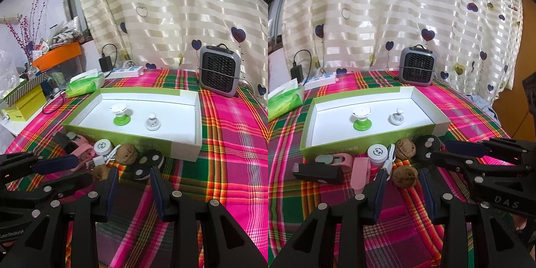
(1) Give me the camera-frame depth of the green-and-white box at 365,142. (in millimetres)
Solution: 162 mm.
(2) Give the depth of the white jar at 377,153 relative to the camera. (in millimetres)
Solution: 160 mm.
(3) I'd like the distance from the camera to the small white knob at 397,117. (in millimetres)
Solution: 228 mm.
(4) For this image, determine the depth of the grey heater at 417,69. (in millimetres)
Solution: 373 mm.
